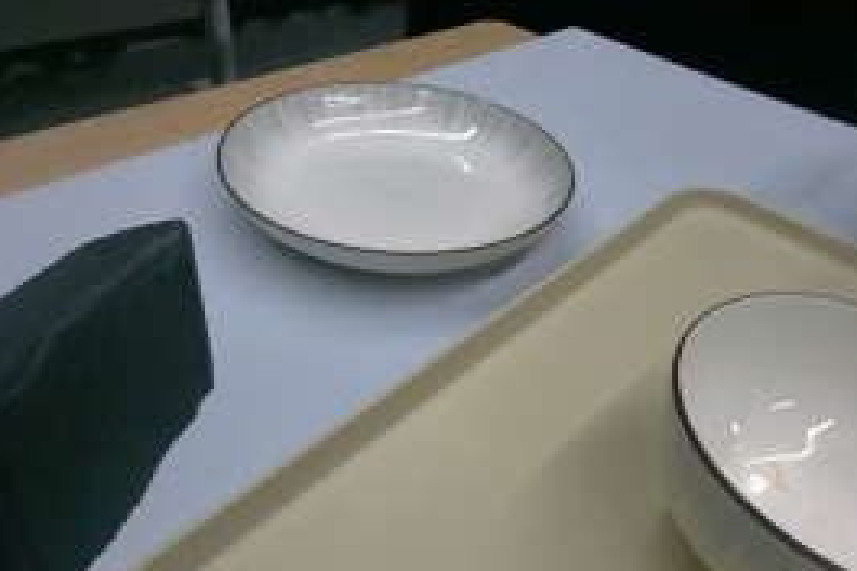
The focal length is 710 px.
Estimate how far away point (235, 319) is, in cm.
29.8
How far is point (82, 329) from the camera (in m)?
0.062
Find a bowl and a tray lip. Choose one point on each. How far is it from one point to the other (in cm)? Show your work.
Bowl: pixel (400, 180), depth ≈ 39.8 cm
Tray lip: pixel (271, 491), depth ≈ 22.2 cm
Offset across the image ≈ 12.6 cm
Depth offset = 39.8 - 22.2 = 17.6 cm
Total distance = √(offset across the image² + depth offset²) = √(12.6² + 17.6²) = 21.6 cm
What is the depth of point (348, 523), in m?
0.225
